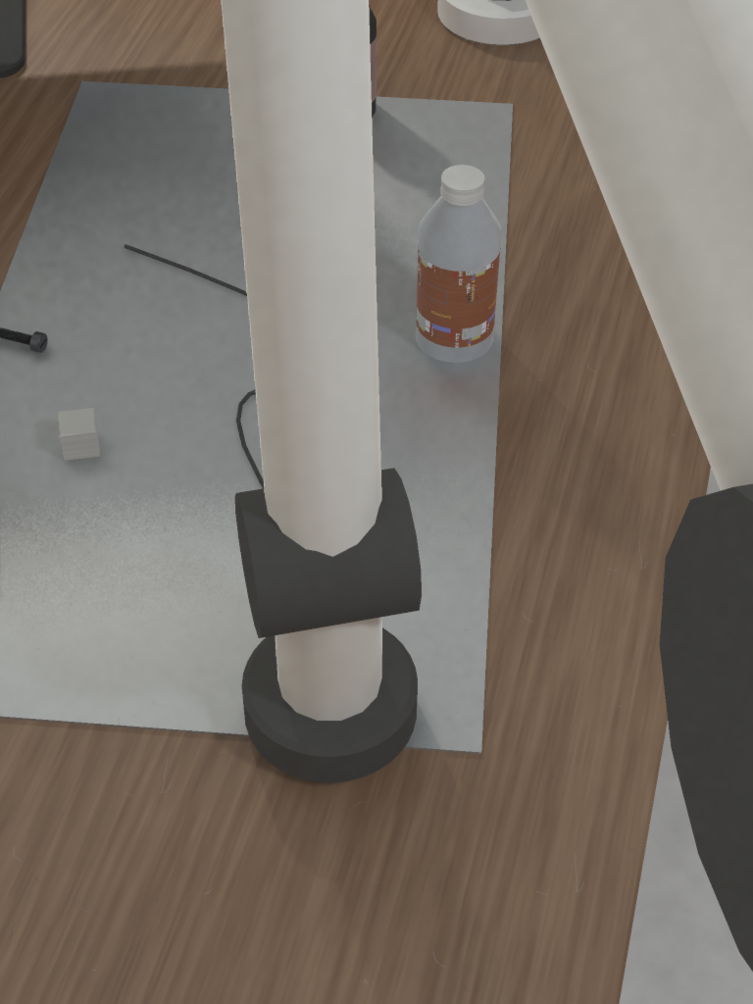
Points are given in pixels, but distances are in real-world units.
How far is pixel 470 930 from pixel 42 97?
0.89m

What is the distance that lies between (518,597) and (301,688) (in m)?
0.19

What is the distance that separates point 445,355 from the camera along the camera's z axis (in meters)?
1.17

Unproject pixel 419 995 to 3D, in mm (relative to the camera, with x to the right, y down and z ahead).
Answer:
(23, 263, 838)

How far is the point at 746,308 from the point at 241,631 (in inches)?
30.85

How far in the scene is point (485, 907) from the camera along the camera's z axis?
2.866ft

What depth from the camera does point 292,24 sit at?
0.63m

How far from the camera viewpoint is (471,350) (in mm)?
1171

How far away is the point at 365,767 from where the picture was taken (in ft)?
3.01

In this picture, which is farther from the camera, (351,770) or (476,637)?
(476,637)

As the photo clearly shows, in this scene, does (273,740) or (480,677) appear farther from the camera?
(480,677)

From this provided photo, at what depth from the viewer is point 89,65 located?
4.782 feet

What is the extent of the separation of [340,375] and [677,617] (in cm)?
50.3

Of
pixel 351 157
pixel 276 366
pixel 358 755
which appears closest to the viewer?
pixel 351 157

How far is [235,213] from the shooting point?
4.269 ft

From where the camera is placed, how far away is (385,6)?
153.2 centimetres

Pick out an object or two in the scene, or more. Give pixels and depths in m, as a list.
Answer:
- bottle [458, 270]: 1.113 m

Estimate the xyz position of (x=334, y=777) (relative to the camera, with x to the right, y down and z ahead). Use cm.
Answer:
(-2.4, 16.0, 91.7)
